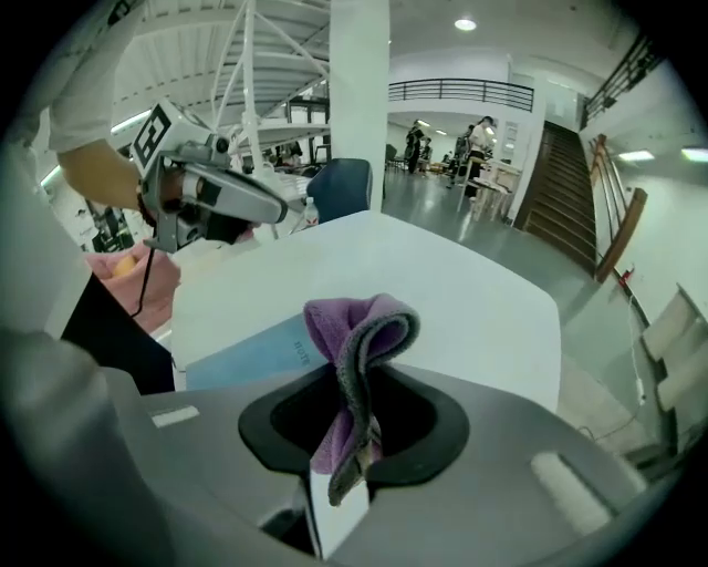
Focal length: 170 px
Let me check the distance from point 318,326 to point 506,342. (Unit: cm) 27.7 cm.
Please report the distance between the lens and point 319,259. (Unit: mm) 344 mm.
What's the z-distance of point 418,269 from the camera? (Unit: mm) 322 mm.
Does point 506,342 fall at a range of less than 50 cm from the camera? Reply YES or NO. YES.
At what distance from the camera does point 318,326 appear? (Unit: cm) 9.8 cm.
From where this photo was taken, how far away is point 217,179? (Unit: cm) 11.1 cm.
